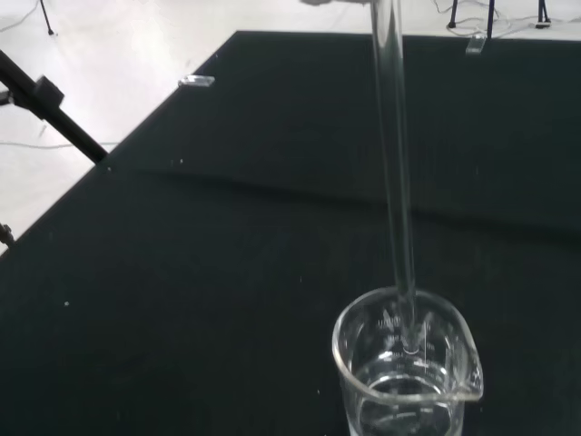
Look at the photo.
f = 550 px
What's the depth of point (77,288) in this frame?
47.4 cm
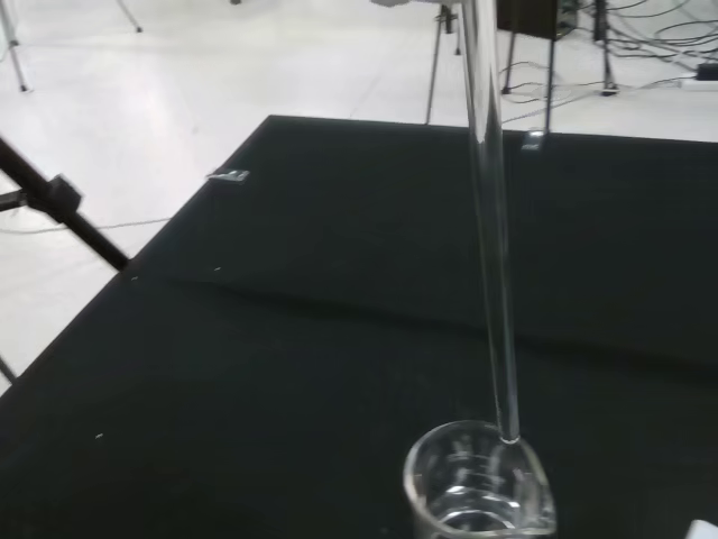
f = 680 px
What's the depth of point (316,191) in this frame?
75.0 cm
